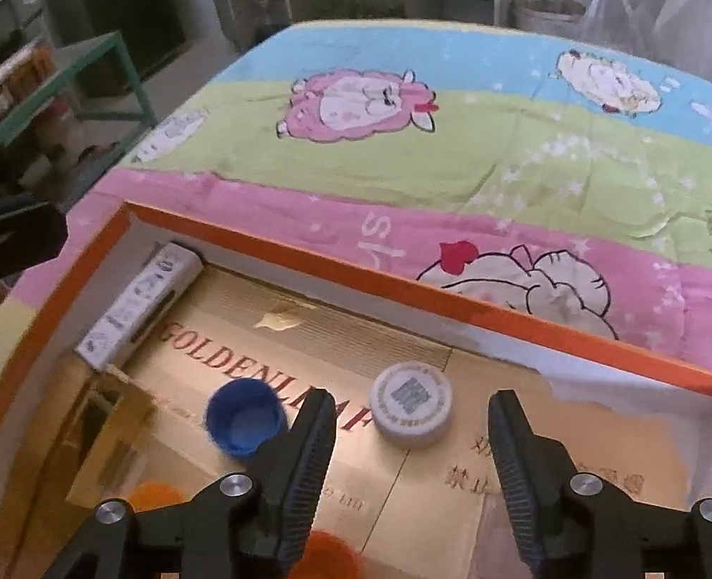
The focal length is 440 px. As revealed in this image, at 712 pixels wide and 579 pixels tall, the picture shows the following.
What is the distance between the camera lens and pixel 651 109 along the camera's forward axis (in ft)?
0.824

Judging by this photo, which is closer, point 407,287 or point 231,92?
point 407,287

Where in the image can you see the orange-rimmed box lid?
(566, 325)

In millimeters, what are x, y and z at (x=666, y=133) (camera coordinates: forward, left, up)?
(233, -212, 110)

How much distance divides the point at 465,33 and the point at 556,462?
1.286 ft

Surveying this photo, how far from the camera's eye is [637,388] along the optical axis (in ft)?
0.421

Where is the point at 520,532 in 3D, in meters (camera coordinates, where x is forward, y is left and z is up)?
(0.077, -0.033, -0.051)

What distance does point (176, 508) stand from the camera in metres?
0.079

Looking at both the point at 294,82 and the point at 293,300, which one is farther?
the point at 294,82

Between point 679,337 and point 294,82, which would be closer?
point 679,337

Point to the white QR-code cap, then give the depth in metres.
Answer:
[411, 401], 0.145 metres

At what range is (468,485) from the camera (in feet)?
0.439

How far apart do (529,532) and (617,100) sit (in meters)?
0.312

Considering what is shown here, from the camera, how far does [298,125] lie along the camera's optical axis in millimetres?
290

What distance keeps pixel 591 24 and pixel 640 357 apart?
1.045 meters

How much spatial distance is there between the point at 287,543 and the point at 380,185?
0.640ft

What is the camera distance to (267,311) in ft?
0.635

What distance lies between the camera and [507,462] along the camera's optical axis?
9.3 cm

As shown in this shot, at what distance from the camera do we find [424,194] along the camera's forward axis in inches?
8.88
